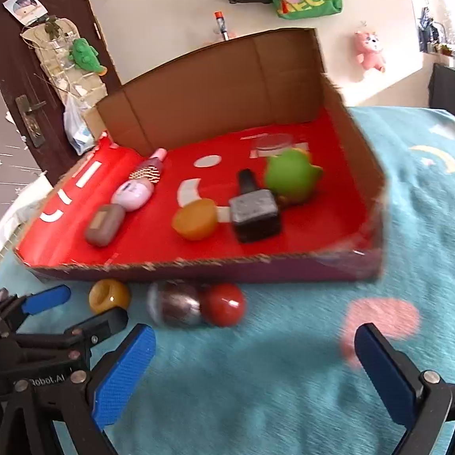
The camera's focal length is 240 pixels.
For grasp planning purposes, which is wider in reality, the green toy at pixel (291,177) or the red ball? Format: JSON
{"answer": "green toy"}
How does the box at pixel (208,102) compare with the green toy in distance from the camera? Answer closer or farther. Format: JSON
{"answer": "farther"}
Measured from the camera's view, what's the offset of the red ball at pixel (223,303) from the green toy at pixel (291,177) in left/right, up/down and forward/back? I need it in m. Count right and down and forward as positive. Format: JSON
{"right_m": -0.044, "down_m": 0.084, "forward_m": -0.045}
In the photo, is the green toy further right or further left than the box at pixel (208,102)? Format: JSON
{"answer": "right"}
